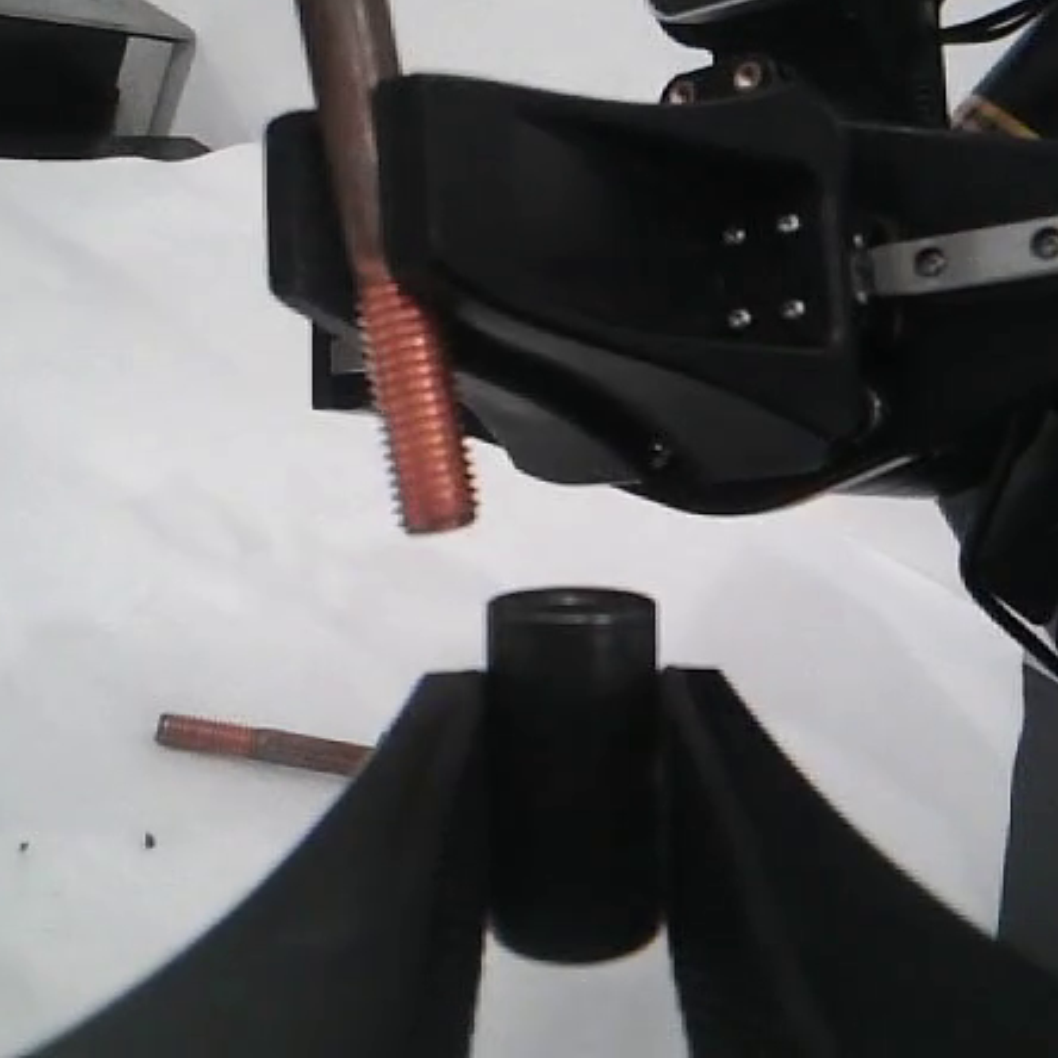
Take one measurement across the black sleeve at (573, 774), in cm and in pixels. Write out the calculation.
Actual size ≈ 3.3 cm
Edge pixels: (569, 588), (579, 962)
Size in pixels = sqrt((579 - 569)^2 + (962 - 588)^2) = 374 px
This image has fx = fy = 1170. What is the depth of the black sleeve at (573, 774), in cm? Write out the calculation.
Distance from the camera = focal length * actual size / size in pixels = 1170 * 3.3 / 374 = 10.3 cm
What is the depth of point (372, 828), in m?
0.086
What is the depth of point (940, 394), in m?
0.158
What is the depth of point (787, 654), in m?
0.541
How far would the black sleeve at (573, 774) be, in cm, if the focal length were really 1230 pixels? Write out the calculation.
Distance from the camera = focal length * actual size / size in pixels = 1230 * 3.3 / 374 = 10.9 cm
